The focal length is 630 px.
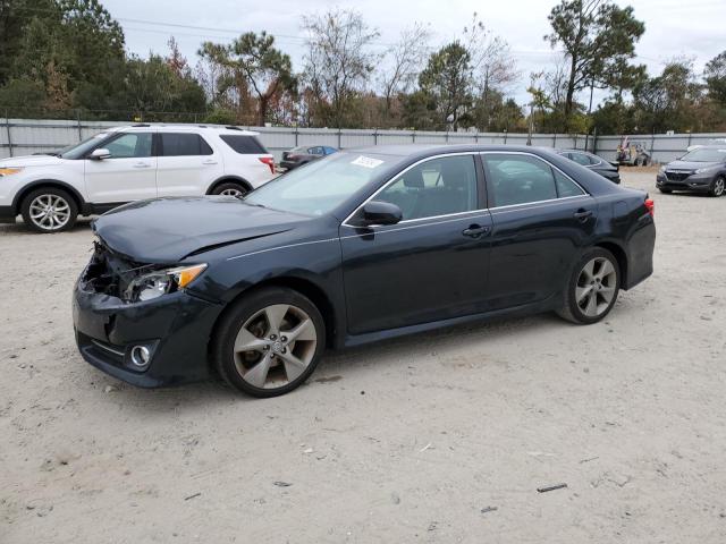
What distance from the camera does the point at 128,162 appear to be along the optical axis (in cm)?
1017

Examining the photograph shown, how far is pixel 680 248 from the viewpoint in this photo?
943 centimetres

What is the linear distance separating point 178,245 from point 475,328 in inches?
108

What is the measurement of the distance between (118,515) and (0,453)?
3.07ft

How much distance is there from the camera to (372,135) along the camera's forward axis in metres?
35.6

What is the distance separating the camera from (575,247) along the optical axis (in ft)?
16.8

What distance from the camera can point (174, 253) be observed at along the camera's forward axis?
11.8 ft

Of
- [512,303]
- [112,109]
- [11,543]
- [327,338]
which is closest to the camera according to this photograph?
[11,543]

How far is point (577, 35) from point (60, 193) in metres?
50.3

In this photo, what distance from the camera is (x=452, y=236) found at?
4.45 m

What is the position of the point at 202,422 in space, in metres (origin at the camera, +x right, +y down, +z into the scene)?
(-0.92, 0.86, 3.62)

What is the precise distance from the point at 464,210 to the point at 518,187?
61 centimetres

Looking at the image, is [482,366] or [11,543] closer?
[11,543]

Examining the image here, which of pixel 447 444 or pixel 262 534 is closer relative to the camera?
pixel 262 534

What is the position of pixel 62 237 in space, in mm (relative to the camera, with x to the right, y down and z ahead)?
(-4609, -531, 9664)

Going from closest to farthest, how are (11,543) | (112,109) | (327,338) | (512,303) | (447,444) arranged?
(11,543) < (447,444) < (327,338) < (512,303) < (112,109)

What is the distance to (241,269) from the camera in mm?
3621

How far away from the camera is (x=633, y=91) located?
50.0 metres

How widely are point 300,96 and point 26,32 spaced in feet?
60.3

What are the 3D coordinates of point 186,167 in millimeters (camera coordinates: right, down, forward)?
(-2950, -1755, 10523)

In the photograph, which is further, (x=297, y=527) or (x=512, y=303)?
(x=512, y=303)

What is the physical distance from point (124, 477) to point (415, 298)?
215 cm

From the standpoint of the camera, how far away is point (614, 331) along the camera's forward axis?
17.5 ft
